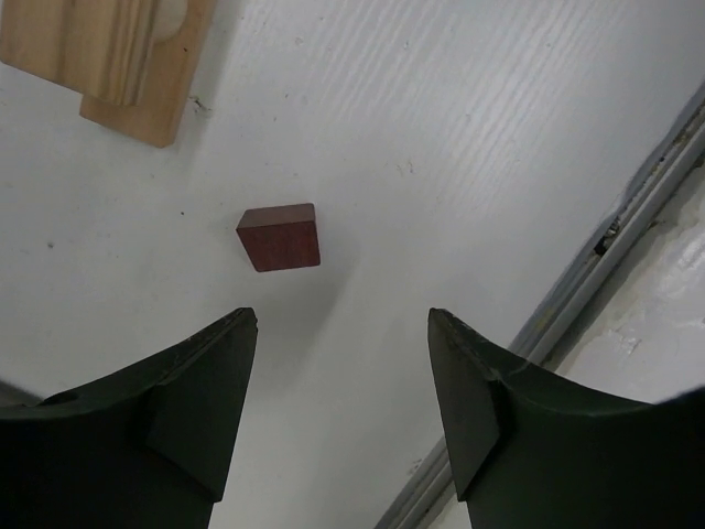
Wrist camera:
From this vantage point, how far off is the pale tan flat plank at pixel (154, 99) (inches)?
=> roughly 6.0 in
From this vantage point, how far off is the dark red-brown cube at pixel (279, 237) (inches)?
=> roughly 6.8 in
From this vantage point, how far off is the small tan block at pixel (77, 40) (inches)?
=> roughly 4.1 in
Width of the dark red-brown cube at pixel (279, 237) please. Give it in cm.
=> roughly 2.9 cm
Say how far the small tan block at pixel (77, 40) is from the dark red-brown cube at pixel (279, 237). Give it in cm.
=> roughly 8.9 cm
